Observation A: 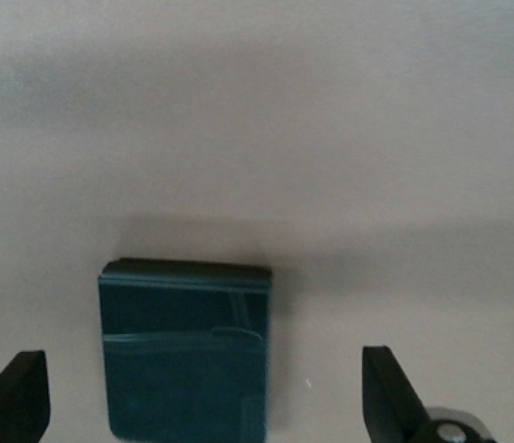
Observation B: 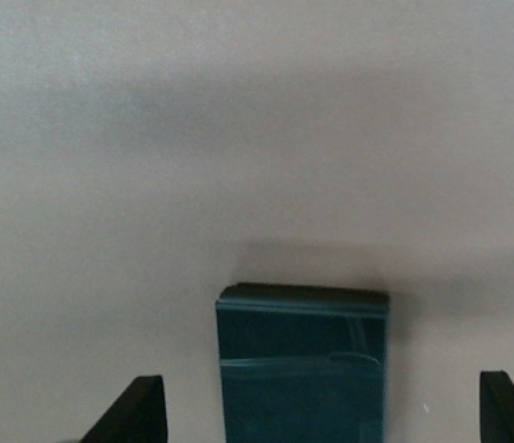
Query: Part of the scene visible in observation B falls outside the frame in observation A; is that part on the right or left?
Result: left
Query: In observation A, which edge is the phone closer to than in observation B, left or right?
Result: left
